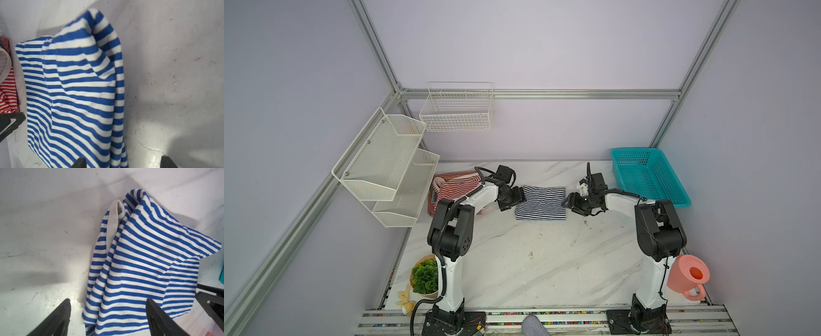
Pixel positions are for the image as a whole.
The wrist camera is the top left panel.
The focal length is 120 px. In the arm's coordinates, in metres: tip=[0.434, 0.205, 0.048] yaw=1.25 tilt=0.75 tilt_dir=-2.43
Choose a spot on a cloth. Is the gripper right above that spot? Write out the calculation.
Cloth: at (78, 101)
Spot straight below the gripper: (139, 147)
Error right in the image ≈ -0.051 m
Error up in the image ≈ 0.040 m
Image right, in the arm's axes = (cos(yaw), sin(yaw)) = (cos(1.25), sin(1.25)) = (0.315, 0.949)
Image up, in the arm's axes = (-sin(yaw), cos(yaw)) = (-0.949, 0.315)
Move = error right * image right + error up * image up = -0.051 * (0.315, 0.949) + 0.040 * (-0.949, 0.315) = (-0.054, -0.036) m
Goal = tip + move = (0.434, 0.205) + (-0.054, -0.036) = (0.380, 0.169) m
Distance to move = sqrt((-0.054)^2 + (-0.036)^2) = 0.065 m
Lined up (within 0.02 m)? 0.065 >= 0.02, so no
